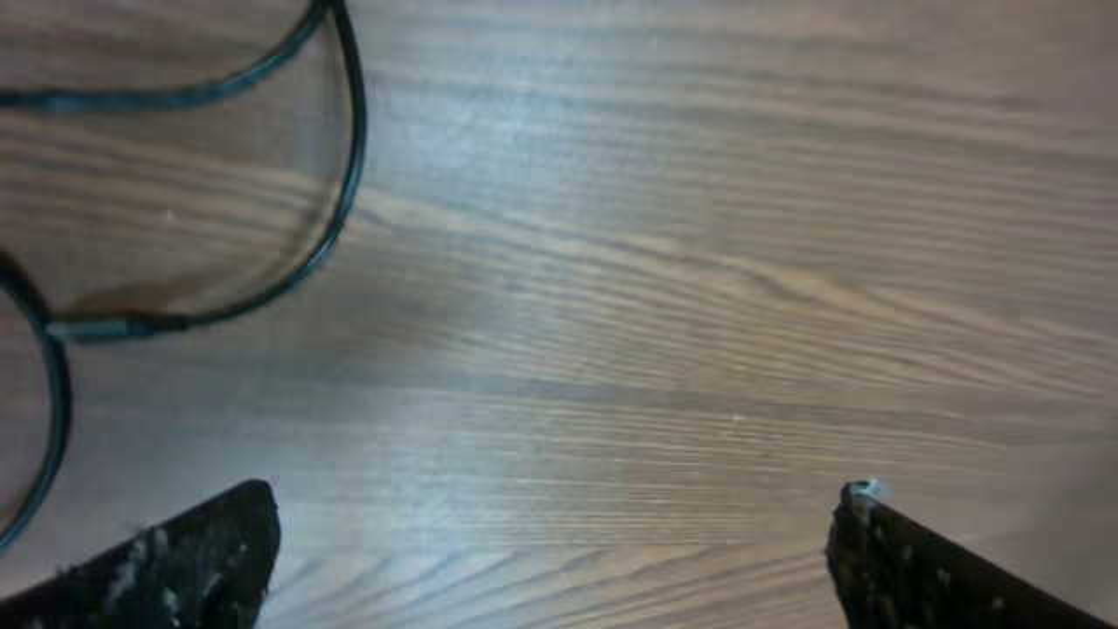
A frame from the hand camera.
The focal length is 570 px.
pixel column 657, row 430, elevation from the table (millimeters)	0
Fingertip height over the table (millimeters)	153
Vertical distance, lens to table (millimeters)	231
